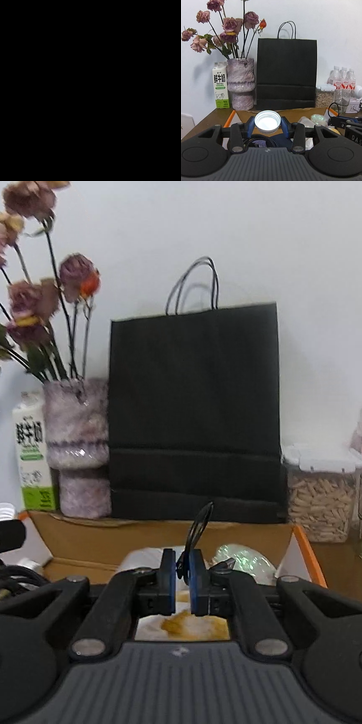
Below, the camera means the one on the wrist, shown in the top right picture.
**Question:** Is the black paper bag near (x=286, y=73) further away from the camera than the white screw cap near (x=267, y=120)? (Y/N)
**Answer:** Y.

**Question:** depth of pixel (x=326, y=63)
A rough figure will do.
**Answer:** 50 cm.

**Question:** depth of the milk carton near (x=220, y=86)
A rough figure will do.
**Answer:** 46 cm.

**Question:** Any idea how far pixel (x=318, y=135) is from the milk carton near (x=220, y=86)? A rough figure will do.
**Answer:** 48 cm.

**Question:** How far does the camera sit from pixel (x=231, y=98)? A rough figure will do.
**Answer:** 51 cm.

